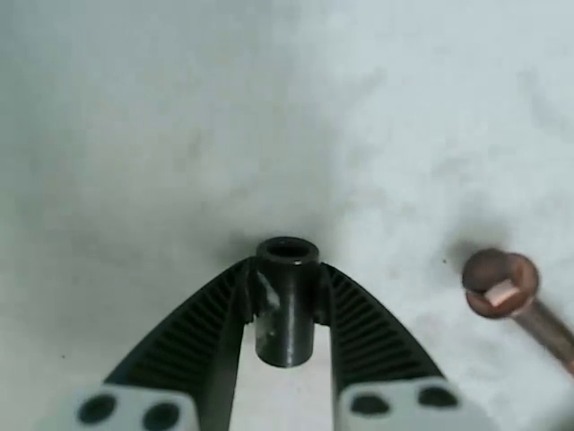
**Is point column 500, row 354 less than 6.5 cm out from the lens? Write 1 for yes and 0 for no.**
0

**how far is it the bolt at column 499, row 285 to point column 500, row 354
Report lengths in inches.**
1.6

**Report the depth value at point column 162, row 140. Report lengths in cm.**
10.8

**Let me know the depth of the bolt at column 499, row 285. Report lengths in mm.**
107

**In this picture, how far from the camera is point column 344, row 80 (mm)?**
99

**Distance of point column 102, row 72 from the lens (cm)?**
10.1

